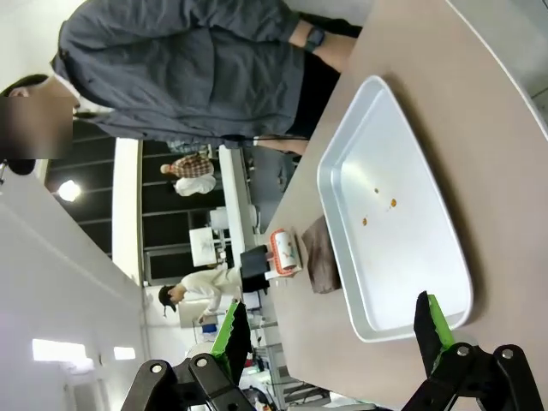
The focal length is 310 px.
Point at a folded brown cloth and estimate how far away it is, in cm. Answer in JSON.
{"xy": [318, 258], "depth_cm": 70.0}
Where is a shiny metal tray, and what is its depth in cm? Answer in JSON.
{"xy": [393, 231], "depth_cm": 43.2}
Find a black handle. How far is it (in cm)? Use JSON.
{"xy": [254, 262], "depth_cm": 89.0}
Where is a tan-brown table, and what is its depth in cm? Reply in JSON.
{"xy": [479, 110], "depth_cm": 24.8}
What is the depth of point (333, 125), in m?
0.586
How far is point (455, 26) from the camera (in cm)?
24.6
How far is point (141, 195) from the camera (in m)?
6.147
